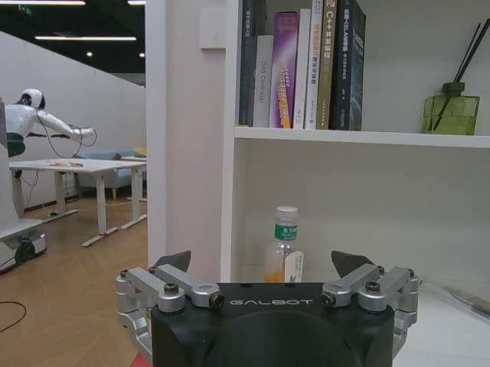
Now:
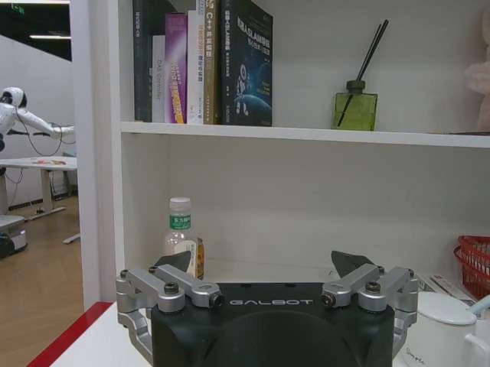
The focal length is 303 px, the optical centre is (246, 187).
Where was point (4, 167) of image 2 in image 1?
[20, 170]
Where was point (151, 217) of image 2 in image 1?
[239, 225]
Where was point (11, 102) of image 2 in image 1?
[30, 103]
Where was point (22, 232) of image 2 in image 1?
[42, 235]
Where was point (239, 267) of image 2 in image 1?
[321, 276]
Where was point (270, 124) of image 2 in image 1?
[361, 128]
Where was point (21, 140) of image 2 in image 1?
[34, 142]
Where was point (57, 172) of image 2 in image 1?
[69, 174]
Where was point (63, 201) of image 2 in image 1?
[74, 203]
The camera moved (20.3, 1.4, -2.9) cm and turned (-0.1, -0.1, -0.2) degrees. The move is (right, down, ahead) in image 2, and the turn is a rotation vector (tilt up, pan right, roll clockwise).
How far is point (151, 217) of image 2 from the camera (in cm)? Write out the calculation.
Same point in image 1: (239, 225)
Lens distortion: small
With the camera's turn undone = (239, 225) rotated by (0.1, 0.1, 0.2) degrees = (239, 224)
Disparity in x = 239 - 151 = 88 px
Pixels from centre = 239 - 246 = -7 px
Depth = (focal length * move right - pixels from centre * move ahead) / disparity = (303 * 20.3 - (-7) * (-2.9)) / 88 = (6150.9 - 20.3) / 88 = 6130.6 / 88 = 69.7 cm
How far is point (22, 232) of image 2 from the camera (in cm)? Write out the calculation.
Same point in image 1: (42, 235)
Lens distortion: small
With the camera's turn undone = (42, 235) rotated by (0.1, 0.1, 0.2) degrees = (43, 234)
Disparity in x = 43 - 22 = 21 px
Pixels from centre = 43 - 246 = -203 px
Depth = (focal length * move right - pixels from centre * move ahead) / disparity = (303 * 20.3 - (-203) * (-2.9)) / 21 = (6150.9 - 588.7) / 21 = 5562.2 / 21 = 264.9 cm
